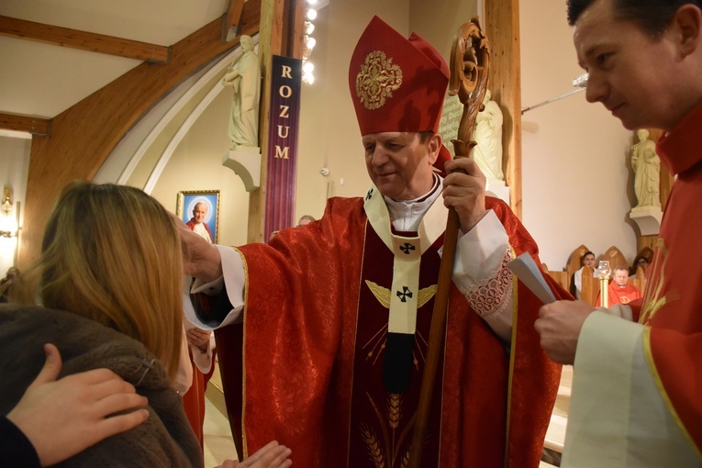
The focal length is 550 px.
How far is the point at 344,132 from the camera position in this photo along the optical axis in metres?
9.73

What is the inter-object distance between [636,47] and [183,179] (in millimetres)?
11107

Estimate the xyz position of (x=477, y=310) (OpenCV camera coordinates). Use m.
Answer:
(0.36, 0.22, 1.59)

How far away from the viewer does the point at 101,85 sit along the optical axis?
9664 millimetres

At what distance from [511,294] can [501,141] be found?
5.65 metres

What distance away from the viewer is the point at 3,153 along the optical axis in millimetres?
10109

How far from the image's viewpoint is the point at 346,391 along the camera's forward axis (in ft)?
5.81

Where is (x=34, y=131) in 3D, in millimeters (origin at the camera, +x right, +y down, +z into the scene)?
(-5526, -1786, 9672)

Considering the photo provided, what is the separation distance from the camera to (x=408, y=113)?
6.10ft

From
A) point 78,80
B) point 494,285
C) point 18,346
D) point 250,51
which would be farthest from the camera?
point 78,80

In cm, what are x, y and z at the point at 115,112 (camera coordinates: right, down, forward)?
(-411, -212, 966)

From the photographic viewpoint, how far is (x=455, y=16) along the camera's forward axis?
353 inches

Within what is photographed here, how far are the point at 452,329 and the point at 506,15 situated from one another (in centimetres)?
645

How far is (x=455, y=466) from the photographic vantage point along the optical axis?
160 cm

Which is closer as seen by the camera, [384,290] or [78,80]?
[384,290]

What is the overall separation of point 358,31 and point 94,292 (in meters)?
9.90

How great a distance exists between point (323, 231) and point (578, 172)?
361 inches

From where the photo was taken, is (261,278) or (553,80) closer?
(261,278)

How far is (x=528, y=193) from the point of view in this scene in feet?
31.0

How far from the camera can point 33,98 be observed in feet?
30.4

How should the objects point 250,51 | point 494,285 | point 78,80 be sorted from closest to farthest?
1. point 494,285
2. point 250,51
3. point 78,80

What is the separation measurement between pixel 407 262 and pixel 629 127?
0.82m

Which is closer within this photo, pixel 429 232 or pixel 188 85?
pixel 429 232
